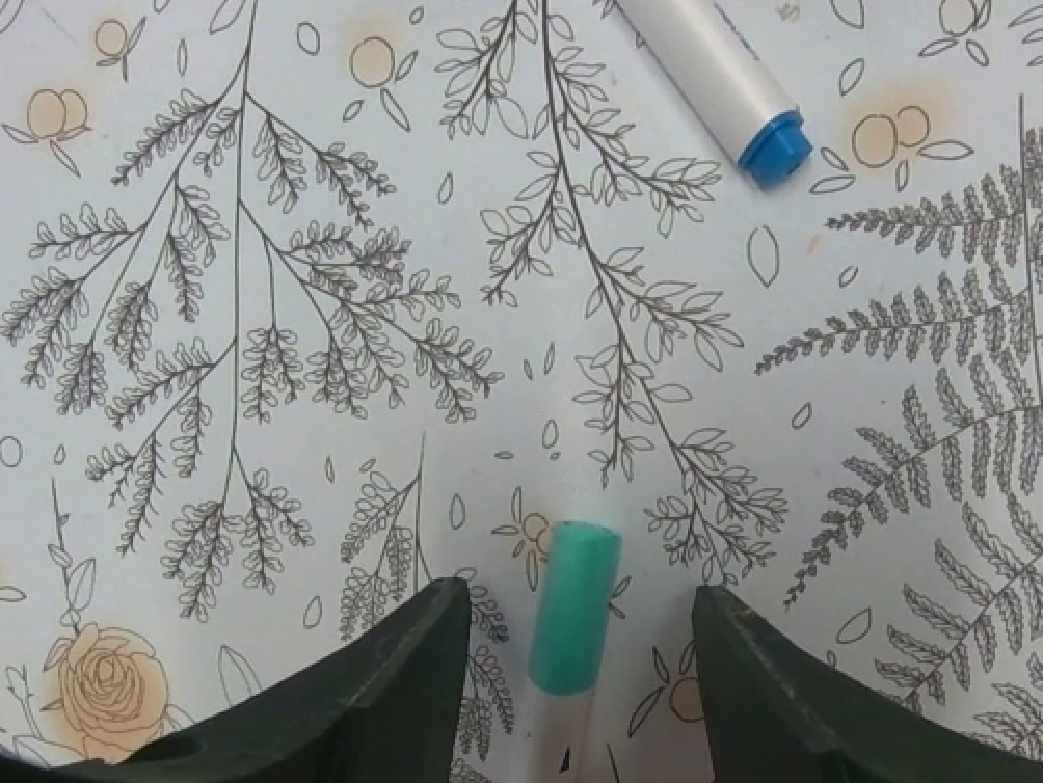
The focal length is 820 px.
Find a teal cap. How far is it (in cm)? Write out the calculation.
Location: (572, 609)
Edge pixels: (558, 695), (589, 523)
Size in pixels = sqrt((589 - 558)**2 + (695 - 523)**2) = 175 px
True size ~ 3.2 cm
Depth = focal length * true size / size in pixels = 820 * 3.2 / 175 = 15.0 cm
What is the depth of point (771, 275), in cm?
14.6
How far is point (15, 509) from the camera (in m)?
0.17
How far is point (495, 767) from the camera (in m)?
0.16
